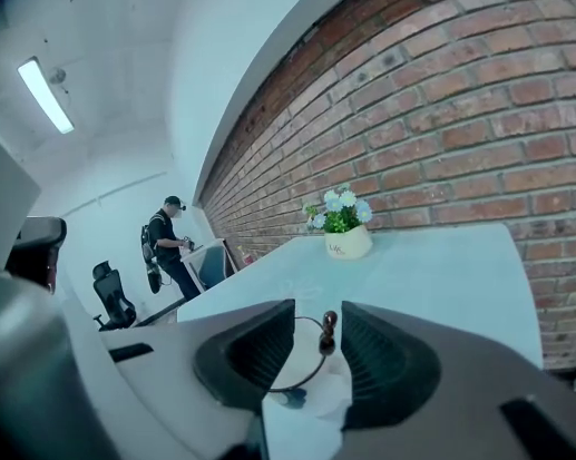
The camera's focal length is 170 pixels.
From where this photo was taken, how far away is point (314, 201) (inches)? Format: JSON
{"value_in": 25.4}
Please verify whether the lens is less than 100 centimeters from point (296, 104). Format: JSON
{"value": true}
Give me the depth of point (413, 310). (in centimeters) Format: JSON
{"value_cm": 20.3}
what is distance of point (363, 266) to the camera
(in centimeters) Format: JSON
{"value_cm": 36.6}
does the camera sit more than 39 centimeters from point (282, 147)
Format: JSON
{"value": true}
